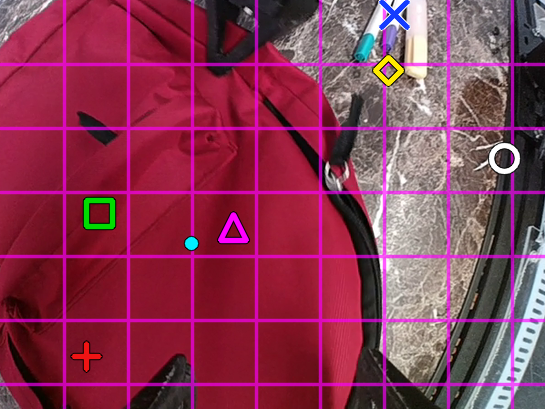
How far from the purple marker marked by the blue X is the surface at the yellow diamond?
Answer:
~7.5 centimeters.
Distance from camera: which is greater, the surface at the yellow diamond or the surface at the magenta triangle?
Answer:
The surface at the yellow diamond.
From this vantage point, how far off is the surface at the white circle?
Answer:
~26.2 centimeters.
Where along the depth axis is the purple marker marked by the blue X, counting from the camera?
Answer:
~27.3 centimeters.
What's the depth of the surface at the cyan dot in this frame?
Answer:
~19.7 centimeters.
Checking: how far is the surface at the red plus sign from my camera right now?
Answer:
~18.1 centimeters.
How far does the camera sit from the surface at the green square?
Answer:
~18.6 centimeters.
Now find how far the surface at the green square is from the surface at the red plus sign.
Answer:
~10.6 centimeters.
